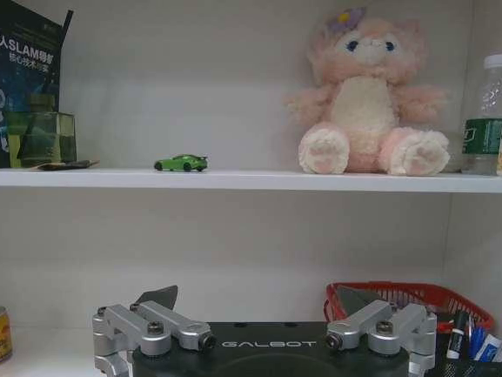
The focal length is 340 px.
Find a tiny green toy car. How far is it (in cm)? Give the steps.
Position in the image: (180, 162)
Endpoints: (154, 163), (207, 163)
Size in pixels = 207 - 154 = 53 px
Real size ≈ 8.1 cm
Depth = focal length × real size / size in pixels = 340 × 8.1 / 53 = 52.0 cm
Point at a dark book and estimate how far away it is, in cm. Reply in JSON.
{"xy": [9, 83], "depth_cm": 53.3}
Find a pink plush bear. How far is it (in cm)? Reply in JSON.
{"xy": [370, 97], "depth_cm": 52.6}
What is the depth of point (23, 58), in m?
0.556
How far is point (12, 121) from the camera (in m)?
0.540
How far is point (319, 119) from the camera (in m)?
0.553
